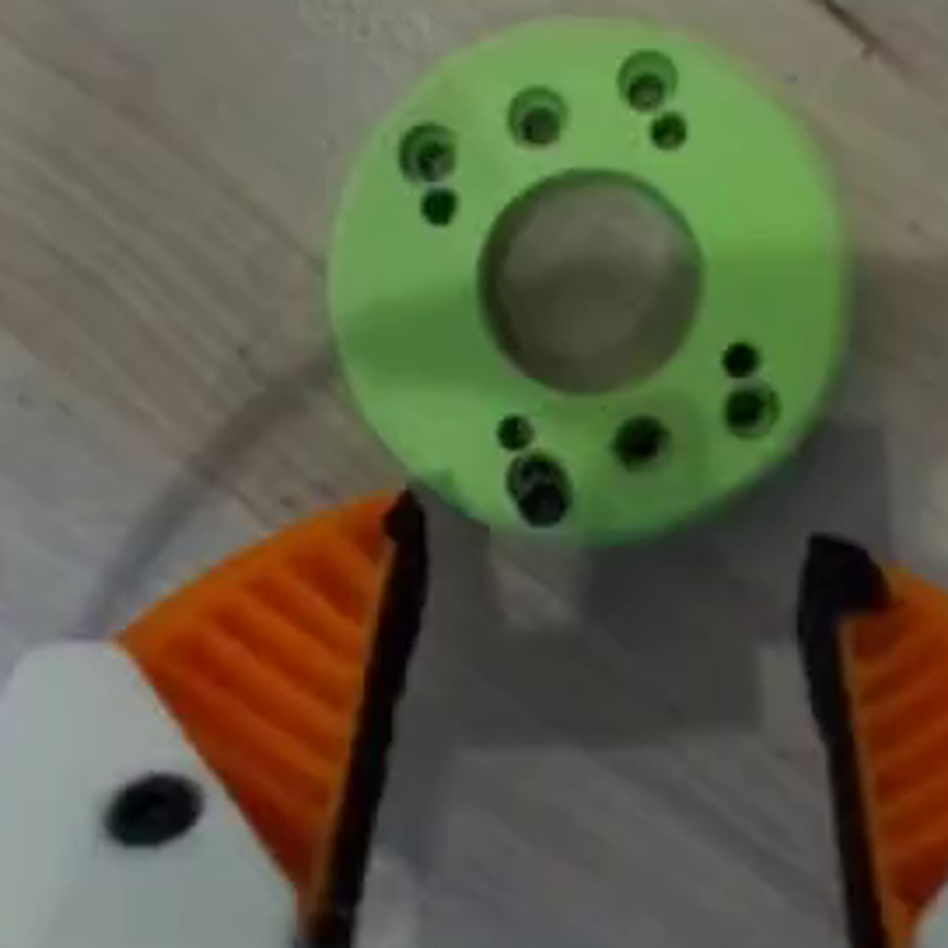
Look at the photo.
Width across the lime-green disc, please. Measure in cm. Looks like 8.6 cm.
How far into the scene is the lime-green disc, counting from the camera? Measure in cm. Approximately 21.0 cm.
